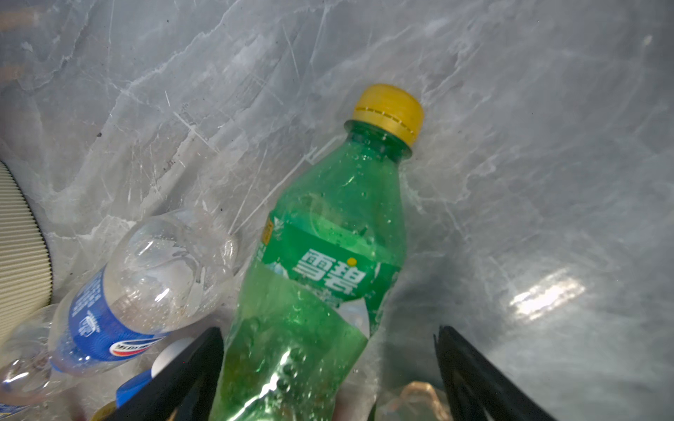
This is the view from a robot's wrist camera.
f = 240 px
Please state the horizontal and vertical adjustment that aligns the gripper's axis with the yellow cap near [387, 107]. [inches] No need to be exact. 1in to the right; 3in up
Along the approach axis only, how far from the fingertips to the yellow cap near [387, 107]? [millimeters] 41mm
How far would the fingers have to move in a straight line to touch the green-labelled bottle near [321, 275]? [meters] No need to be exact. 0.03m
